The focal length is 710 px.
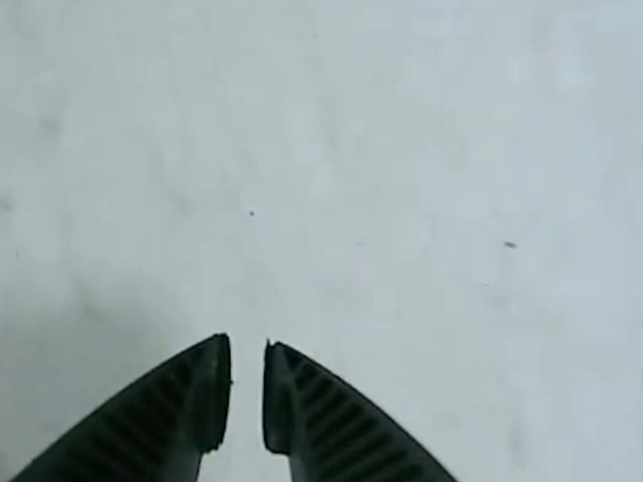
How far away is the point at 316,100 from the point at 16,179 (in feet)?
0.234

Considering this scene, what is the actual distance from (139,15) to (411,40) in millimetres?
65

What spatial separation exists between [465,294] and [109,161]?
8.8 cm

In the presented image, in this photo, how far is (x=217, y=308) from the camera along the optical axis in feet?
0.526

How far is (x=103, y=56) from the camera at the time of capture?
6.51 inches

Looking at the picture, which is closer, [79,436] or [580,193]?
[79,436]

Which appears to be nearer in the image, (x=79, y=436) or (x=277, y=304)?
(x=79, y=436)

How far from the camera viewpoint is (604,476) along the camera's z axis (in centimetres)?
16.9

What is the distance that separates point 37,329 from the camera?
0.503 ft

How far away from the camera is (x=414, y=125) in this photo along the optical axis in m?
0.175

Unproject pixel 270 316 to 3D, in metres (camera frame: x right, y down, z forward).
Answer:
(-0.012, 0.017, 0.162)

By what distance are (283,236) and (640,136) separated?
0.093 m

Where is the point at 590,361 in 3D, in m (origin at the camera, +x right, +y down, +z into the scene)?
(0.064, 0.029, 0.173)

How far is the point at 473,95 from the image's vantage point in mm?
178

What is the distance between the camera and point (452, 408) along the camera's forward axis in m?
0.165

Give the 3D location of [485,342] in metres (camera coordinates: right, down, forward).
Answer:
(0.039, 0.024, 0.169)

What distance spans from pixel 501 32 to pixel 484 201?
4.3 centimetres

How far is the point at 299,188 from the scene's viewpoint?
0.168m

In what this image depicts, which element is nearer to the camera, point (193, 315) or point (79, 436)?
point (79, 436)

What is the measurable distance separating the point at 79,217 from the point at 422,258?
0.262 feet

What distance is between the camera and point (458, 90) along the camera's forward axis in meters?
0.178
